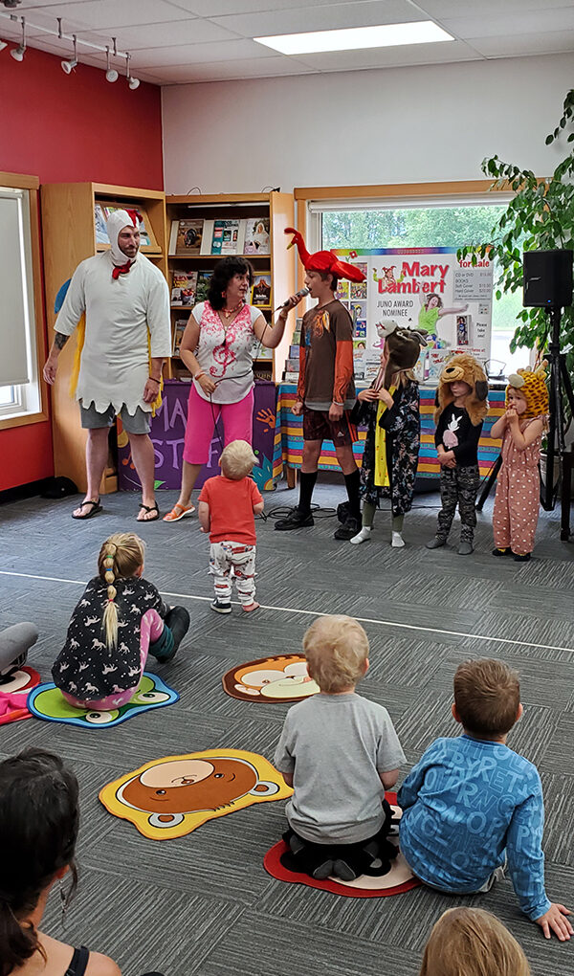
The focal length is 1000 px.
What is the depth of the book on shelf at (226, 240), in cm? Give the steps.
Edge pixels: (228, 219), (228, 256)
Physical size ≈ 25.7 cm
Apparent size = 256 - 219 = 37 px
Distance from the camera = focal length × physical size / apparent size = 1000 × 25.7 / 37 = 694.6 cm
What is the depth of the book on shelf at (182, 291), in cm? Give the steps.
Edge pixels: (184, 271), (184, 306)
Physical size ≈ 25.6 cm
Apparent size = 306 - 271 = 35 px
Distance from the camera = focal length × physical size / apparent size = 1000 × 25.6 / 35 = 731.4 cm
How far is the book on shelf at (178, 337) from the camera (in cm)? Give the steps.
Edge pixels: (184, 318), (174, 356)
Physical size ≈ 28.7 cm
Apparent size = √((184 - 174)² + (356 - 318)²) = 39 px
Distance from the camera = focal length × physical size / apparent size = 1000 × 28.7 / 39 = 735.9 cm
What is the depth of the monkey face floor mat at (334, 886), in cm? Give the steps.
Edge pixels: (264, 870), (400, 811)
Physical size ≈ 35.0 cm
Apparent size = √((400 - 264)² + (870 - 811)²) = 148 px
Distance from the camera = focal length × physical size / apparent size = 1000 × 35.0 / 148 = 236.5 cm
